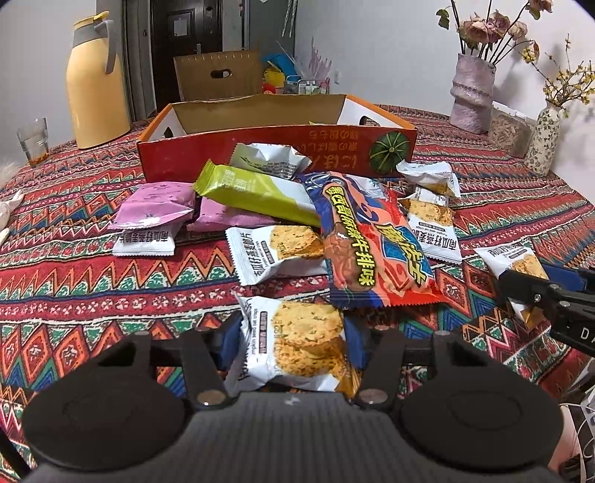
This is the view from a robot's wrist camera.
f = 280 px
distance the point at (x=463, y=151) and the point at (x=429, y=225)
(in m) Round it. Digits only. 0.40
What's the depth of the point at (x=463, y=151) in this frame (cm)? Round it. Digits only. 49
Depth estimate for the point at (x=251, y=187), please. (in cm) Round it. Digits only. 22
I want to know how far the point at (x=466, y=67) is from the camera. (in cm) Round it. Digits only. 55
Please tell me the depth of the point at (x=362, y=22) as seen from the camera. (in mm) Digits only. 1238
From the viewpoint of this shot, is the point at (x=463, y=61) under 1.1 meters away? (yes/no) yes
